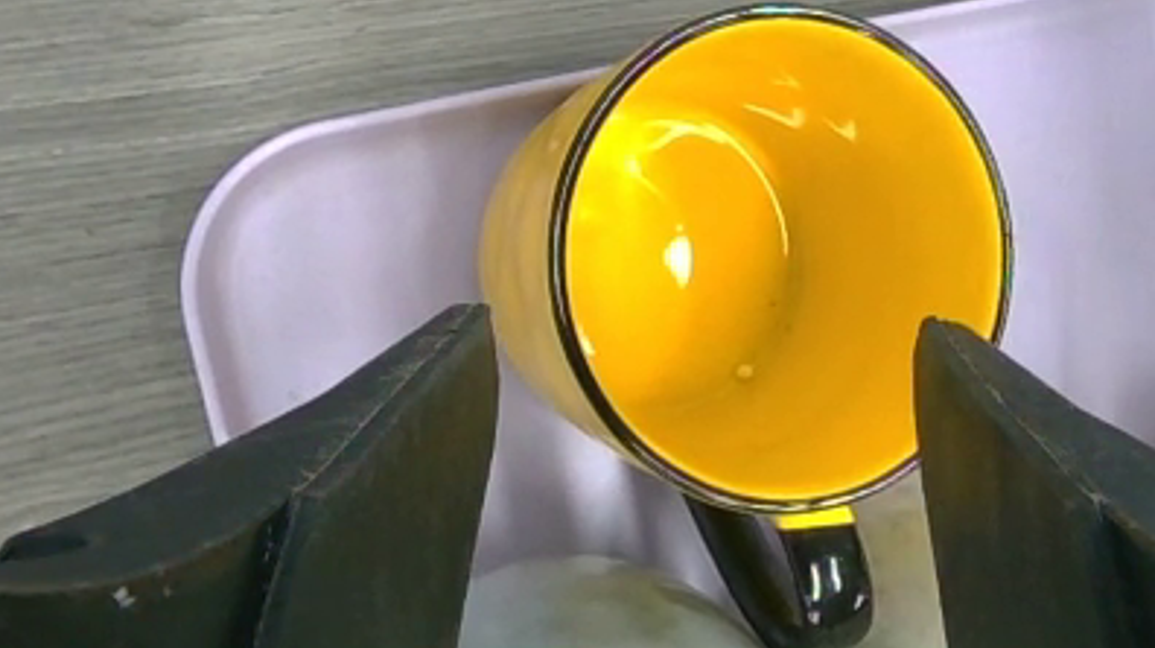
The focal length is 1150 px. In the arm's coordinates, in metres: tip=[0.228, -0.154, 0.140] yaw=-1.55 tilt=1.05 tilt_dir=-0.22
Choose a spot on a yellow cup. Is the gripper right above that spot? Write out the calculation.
Yellow cup: at (762, 243)
Spot straight below the gripper: (606, 337)
Gap right in the image ~ 0.063 m
Gap up in the image ~ 0.024 m
Image right, in the arm's axes = (cos(yaw), sin(yaw)) = (cos(-1.55), sin(-1.55)) = (0.021, -1.000)
Image up, in the arm's axes = (-sin(yaw), cos(yaw)) = (1.000, 0.021)
Move = gap right * image right + gap up * image up = 0.063 * (0.021, -1.000) + 0.024 * (1.000, 0.021) = (0.025, -0.062) m
New position = tip + move = (0.228, -0.154) + (0.025, -0.062) = (0.253, -0.216) m
Length of the move = sqrt(0.025**2 + (-0.062)**2) = 0.067 m
Lined up (within 0.02 m)? 0.067 >= 0.02, so no
